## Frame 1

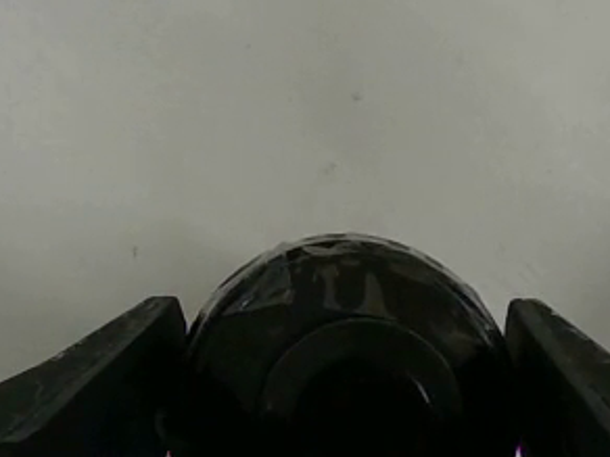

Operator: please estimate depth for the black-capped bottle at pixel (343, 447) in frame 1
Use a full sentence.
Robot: Looking through the camera, the black-capped bottle at pixel (343, 447) in frame 1 is about 12 centimetres away.
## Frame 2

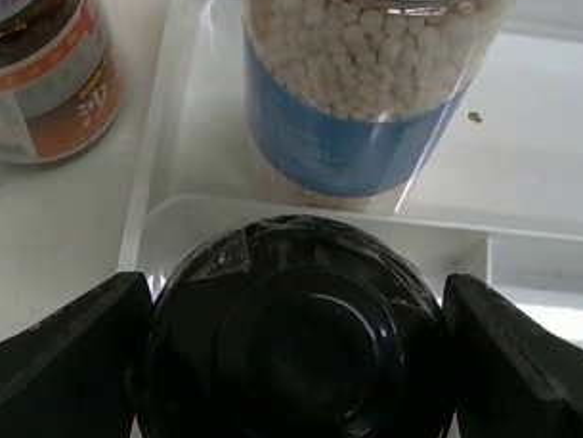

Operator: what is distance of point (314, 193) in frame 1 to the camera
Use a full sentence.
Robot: Relative to the camera, point (314, 193) in frame 1 sits at a depth of 25 centimetres.
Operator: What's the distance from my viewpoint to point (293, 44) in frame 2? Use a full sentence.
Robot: Point (293, 44) in frame 2 appears at a camera distance of 15 centimetres.
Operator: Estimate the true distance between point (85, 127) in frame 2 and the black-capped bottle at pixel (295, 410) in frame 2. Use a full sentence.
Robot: Measured point to point, point (85, 127) in frame 2 and the black-capped bottle at pixel (295, 410) in frame 2 are 16 centimetres apart.
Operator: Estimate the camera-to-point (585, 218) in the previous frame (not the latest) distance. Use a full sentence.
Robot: Relative to the camera, point (585, 218) in the previous frame (not the latest) sits at a depth of 25 centimetres.
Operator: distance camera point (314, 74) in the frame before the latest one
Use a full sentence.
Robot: Point (314, 74) in the frame before the latest one appears at a camera distance of 25 centimetres.
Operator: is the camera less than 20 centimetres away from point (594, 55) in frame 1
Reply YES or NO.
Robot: NO
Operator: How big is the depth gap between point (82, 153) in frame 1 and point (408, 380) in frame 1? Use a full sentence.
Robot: Taking point (408, 380) in frame 1 as the reference, point (82, 153) in frame 1 is farther away by 13 centimetres.
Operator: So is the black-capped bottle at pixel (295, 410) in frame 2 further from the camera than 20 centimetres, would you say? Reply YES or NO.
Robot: NO
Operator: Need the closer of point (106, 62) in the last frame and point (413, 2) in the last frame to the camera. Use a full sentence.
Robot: Between point (106, 62) in the last frame and point (413, 2) in the last frame, the one more in the foreground is point (413, 2) in the last frame.
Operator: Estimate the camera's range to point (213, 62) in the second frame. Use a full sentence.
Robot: Looking through the camera, point (213, 62) in the second frame is about 27 centimetres away.
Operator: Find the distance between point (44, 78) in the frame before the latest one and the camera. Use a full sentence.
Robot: The z-distance from the camera to point (44, 78) in the frame before the latest one is 25 centimetres.
